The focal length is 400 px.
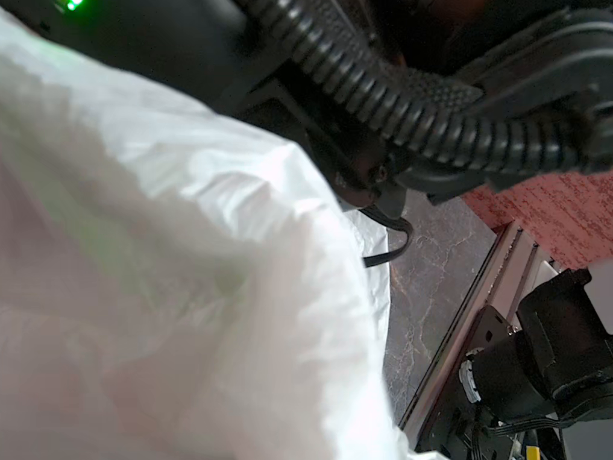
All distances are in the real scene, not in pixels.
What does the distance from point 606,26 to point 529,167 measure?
0.030 meters

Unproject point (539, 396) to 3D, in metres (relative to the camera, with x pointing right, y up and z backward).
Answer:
(0.171, -0.114, -0.314)

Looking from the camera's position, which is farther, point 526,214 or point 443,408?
point 526,214

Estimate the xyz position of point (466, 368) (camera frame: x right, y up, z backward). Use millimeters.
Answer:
(145, -117, -386)

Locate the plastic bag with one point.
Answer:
[88,291]

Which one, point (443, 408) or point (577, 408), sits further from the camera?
point (443, 408)

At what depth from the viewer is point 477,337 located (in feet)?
1.426

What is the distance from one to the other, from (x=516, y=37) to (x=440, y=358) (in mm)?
365

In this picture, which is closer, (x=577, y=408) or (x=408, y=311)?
(x=577, y=408)

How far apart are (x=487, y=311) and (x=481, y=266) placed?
0.082 m

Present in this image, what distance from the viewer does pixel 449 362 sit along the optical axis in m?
0.408

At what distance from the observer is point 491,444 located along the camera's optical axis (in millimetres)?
365

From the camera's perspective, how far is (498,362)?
345 millimetres

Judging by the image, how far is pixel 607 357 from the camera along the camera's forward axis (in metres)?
0.266

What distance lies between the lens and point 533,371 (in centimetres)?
31.5

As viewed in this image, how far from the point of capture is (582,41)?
0.279ft

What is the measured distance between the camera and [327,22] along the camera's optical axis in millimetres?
78
